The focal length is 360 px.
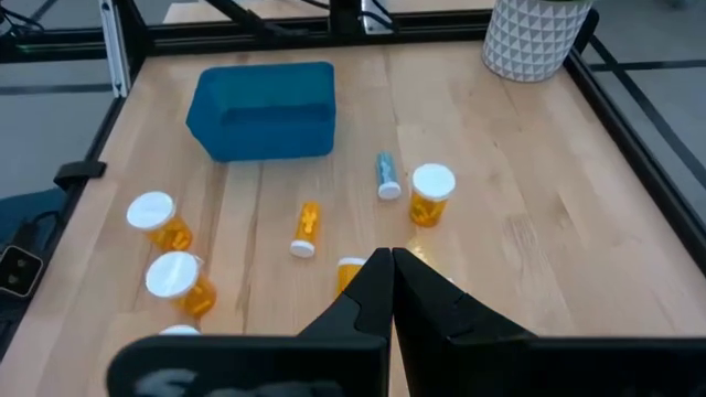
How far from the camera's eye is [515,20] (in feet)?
1.662

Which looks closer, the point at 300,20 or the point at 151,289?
the point at 151,289

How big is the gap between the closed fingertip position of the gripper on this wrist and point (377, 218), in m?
0.319

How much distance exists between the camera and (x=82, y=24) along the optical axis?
64.9cm

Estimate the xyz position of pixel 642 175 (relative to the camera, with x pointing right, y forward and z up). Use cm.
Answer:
(36.5, 45.0, 3.2)

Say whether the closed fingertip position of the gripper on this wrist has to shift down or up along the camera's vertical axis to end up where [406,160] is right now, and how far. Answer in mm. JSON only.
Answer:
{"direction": "up", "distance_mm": 73}

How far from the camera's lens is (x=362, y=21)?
0.612 metres

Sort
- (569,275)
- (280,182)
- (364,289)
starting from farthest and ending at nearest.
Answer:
(280,182), (569,275), (364,289)

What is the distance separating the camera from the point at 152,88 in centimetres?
57.6

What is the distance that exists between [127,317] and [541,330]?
16.38 inches

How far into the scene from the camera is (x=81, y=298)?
374 mm

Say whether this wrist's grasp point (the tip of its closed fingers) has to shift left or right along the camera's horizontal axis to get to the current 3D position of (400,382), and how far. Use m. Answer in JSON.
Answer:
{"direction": "right", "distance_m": 0.032}

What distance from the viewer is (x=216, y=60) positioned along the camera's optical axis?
2.032 ft

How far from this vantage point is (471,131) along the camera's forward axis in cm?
50.8

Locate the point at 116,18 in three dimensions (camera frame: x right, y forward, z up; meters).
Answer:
(-0.373, 0.554, 0.286)

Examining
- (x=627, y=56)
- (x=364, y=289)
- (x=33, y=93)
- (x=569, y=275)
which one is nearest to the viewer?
(x=364, y=289)

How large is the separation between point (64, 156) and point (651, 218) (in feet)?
6.538

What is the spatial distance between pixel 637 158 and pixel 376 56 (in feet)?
1.351

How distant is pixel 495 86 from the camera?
1.856 feet

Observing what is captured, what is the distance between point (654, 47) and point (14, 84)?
3.446 meters

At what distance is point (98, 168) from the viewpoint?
469mm

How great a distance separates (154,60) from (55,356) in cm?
49.0

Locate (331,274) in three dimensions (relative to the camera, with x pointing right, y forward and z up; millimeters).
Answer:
(-25, 387, -79)

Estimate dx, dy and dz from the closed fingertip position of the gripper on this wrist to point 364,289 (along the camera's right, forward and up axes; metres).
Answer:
(-0.008, -0.033, 0.000)

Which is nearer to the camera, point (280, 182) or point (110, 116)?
point (280, 182)

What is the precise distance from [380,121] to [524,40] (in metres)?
0.241

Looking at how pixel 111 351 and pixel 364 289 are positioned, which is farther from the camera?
pixel 111 351
